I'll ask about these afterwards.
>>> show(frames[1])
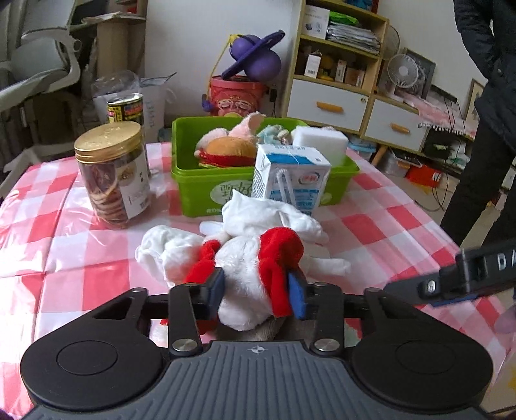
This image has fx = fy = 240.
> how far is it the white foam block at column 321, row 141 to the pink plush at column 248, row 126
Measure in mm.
Around 100 mm, point to point.
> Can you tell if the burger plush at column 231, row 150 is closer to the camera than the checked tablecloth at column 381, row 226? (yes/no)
Yes.
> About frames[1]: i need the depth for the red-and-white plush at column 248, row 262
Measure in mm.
That's 151 mm.
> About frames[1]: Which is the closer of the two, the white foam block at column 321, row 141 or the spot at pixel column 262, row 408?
Closer: the spot at pixel column 262, row 408
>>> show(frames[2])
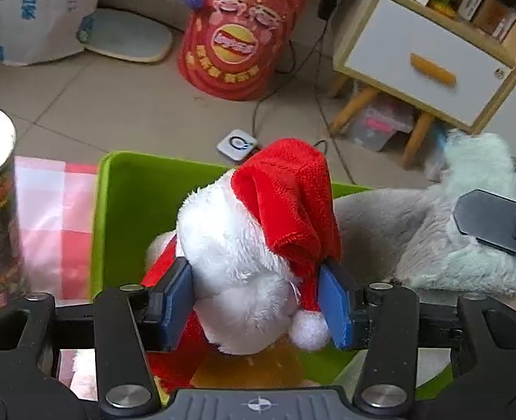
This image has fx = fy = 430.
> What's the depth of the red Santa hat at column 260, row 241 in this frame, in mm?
Depth: 138 mm.
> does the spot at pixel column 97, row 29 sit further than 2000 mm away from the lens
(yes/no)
No.
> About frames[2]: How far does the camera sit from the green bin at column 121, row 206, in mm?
It's about 299 mm away.
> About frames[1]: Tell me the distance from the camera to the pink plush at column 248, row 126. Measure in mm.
That's 314 mm.
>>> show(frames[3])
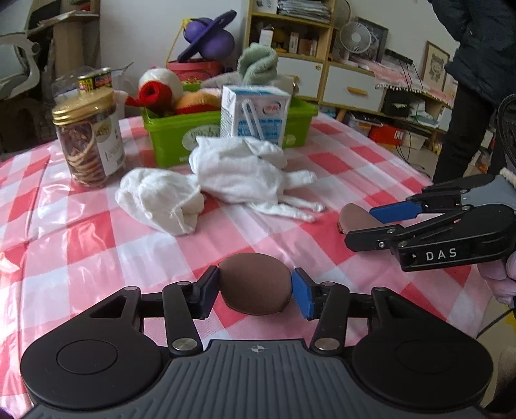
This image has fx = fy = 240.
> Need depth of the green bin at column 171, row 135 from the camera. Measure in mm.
About 263 mm.
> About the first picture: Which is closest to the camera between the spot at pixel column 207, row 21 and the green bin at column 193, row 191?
The green bin at column 193, row 191 sits closer.
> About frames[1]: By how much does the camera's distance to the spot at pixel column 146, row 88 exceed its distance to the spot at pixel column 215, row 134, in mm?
It's 538 mm farther away.
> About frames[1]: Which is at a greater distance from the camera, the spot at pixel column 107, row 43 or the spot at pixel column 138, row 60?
My answer is the spot at pixel column 138, row 60.
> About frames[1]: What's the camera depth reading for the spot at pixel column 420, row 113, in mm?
It's about 940 mm away.
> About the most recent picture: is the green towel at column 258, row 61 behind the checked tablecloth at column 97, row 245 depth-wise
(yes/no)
Yes.
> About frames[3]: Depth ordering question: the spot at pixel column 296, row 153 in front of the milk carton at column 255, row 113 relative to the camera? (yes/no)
No.
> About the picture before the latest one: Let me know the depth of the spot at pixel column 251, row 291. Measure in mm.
Its depth is about 139 mm.
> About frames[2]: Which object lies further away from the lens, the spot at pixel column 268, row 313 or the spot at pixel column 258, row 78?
The spot at pixel column 258, row 78, I'd say.
